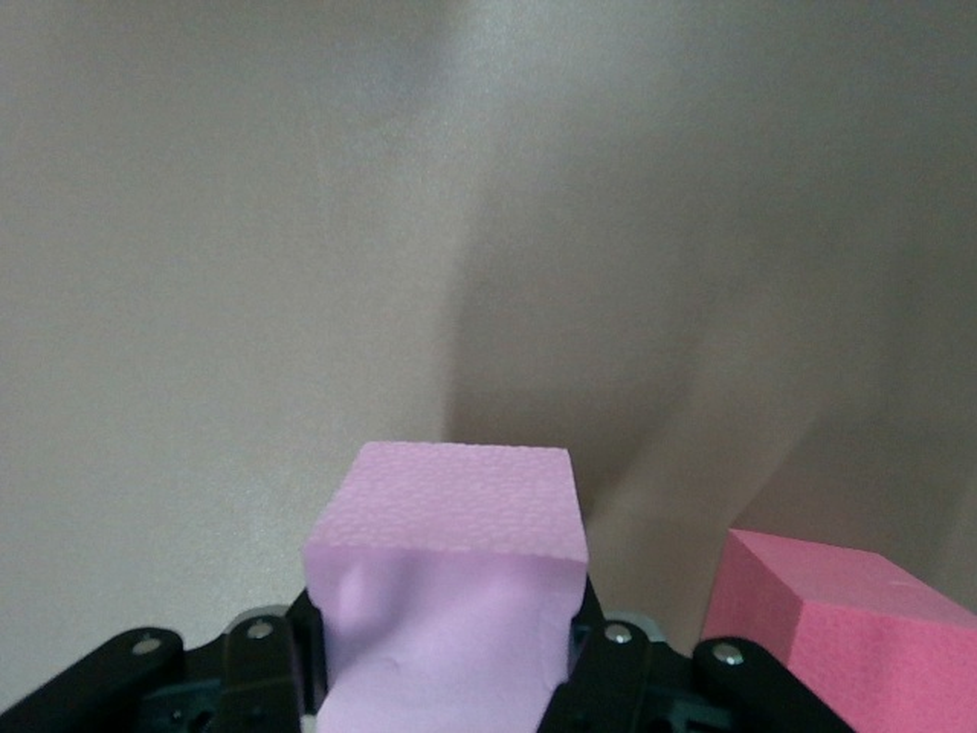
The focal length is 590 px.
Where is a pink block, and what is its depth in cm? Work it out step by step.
Position in the image: (446, 550)
Edge pixels: (309, 587), (583, 587)
Size in pixels = 583 − 309 = 274 px
True size ≈ 5.8 cm
Distance from the camera = focal length × true size / size in pixels = 590 × 5.8 / 274 = 12.5 cm
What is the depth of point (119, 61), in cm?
20.4
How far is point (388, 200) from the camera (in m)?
0.210
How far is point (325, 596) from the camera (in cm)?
12.4
